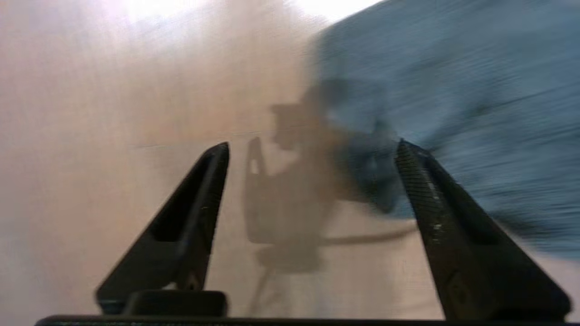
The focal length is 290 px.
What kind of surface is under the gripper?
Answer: It is a smooth, light brown surface that reflects some light.
Which is more close to camera, the spot at pixel x=322, y=297 or the cloth at pixel x=452, y=90? Use a full sentence.
Answer: From the camera's viewpoint, the closer of the spot at pixel x=322, y=297 and the cloth at pixel x=452, y=90 is the cloth at pixel x=452, y=90.
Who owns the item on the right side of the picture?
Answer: The photo can't show that.
Compute the depth of the spot at pixel x=431, y=56 in camera coordinates. I need it in cm. Use a full sentence.
Answer: From the viewpoint of this photo, the spot at pixel x=431, y=56 is 15.3 cm away.
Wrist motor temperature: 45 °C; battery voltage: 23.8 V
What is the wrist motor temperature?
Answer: The wrist motor temperature is 45 °C.
Need depth of the spot at pixel x=198, y=107 from the camera. I need it in cm. Use a full sentence.
Answer: The photo places the spot at pixel x=198, y=107 at a depth of 18.6 cm.
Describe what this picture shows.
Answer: Two black gripper fingers reach over a smooth, light brown surface with a shadow on it, next to a blurry, crumpled blue-grey cloth.
